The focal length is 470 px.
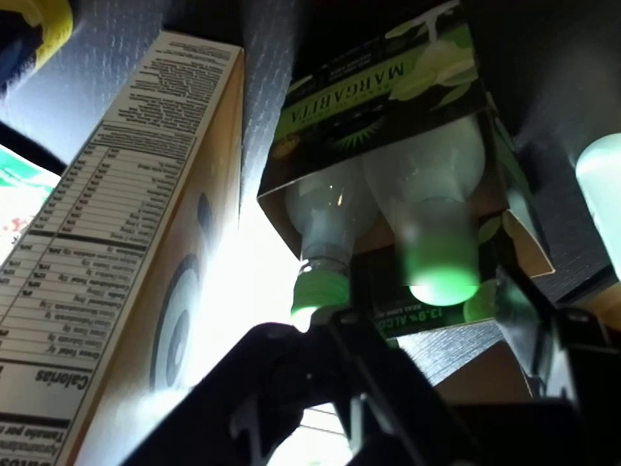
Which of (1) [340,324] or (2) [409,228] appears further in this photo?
(2) [409,228]

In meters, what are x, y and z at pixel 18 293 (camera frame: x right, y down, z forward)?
(-0.091, 0.019, 0.156)

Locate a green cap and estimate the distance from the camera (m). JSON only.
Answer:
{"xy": [320, 290], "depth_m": 0.188}

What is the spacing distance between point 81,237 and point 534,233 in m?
0.192

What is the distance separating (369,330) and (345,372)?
0.014m

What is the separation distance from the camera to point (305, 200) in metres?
0.217

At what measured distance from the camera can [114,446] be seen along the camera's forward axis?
15.6 cm

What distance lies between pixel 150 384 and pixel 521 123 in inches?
10.22

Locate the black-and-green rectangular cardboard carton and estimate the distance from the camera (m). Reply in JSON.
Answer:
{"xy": [348, 97], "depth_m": 0.234}

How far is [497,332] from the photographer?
0.473m

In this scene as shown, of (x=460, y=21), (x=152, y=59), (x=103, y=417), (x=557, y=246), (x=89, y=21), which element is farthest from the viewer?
(x=557, y=246)

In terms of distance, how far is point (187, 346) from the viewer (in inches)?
9.39

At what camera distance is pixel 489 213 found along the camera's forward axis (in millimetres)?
206

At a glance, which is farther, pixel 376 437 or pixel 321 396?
pixel 321 396

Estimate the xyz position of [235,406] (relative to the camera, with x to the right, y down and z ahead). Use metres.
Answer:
(-0.014, 0.033, 0.093)

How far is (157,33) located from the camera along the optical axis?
0.284m

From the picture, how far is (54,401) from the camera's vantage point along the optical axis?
13.6 centimetres

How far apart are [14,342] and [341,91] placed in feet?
0.572

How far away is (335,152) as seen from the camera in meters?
0.206
